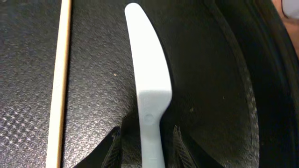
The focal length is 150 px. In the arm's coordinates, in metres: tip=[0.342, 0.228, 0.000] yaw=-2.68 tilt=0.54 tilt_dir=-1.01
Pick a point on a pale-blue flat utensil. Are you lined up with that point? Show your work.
Pale-blue flat utensil: at (147, 79)
Where the gripper would land: (147, 138)
Gap right in the picture ≈ 0.000 m
Gap up in the picture ≈ 0.038 m
Picture right, in the arm's axes = (cos(yaw), sin(yaw)) = (cos(-2.68), sin(-2.68)) = (-0.895, -0.445)
Picture up, in the arm's axes = (-sin(yaw), cos(yaw)) = (0.445, -0.895)
Move = gap right * picture right + gap up * picture up = 0.000 * (-0.895, -0.445) + 0.038 * (0.445, -0.895) = (0.017, -0.034) m
New position = tip + move = (0.342, 0.228) + (0.017, -0.034) = (0.359, 0.194) m
Length of the move = sqrt(0.017^2 + (-0.034)^2) = 0.038 m
Lined up (within 0.02 m)? 0.038 >= 0.02, so no
